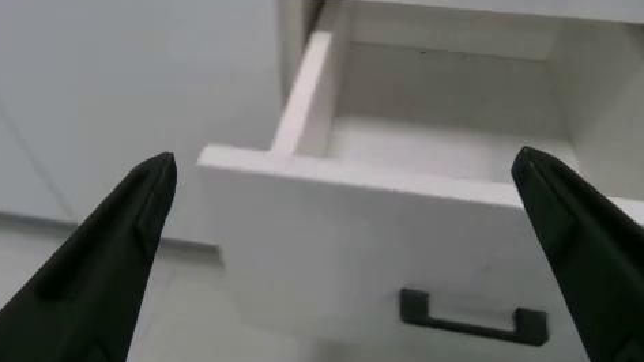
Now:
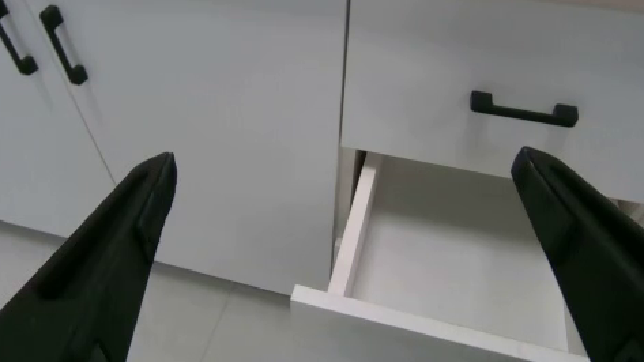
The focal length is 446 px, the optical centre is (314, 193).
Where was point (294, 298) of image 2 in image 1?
[203, 162]
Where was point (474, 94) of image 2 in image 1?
out of view
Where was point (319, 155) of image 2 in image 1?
[253, 19]
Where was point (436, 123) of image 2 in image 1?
out of view
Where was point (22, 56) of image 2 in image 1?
out of view
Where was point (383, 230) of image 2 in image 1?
[351, 139]
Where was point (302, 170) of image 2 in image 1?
[235, 49]
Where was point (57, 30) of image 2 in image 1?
out of view
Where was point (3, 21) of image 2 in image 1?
out of view
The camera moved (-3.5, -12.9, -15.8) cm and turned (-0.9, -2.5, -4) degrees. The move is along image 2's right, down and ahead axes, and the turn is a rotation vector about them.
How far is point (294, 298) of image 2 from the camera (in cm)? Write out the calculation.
In image 1: (203, 162)
Lens distortion: small
Corrected for the turn = (203, 162) rotated by (0.9, 2.5, 4) degrees = (226, 148)
Disparity in y = 148 - 298 = -150 px
Pixels from centre = 148 - 193 = -45 px
Depth = (focal length * move down - pixels from centre * move ahead) / disparity = (446 * (-12.9) - (-45) * (-15.8)) / (-150) = (-5753.4 - 711) / (-150) = -6464.4 / (-150) = 43.1 cm
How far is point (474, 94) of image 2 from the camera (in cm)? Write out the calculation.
In image 1: out of view, so can't triangulate
Depth by eye ~ 46.0 cm
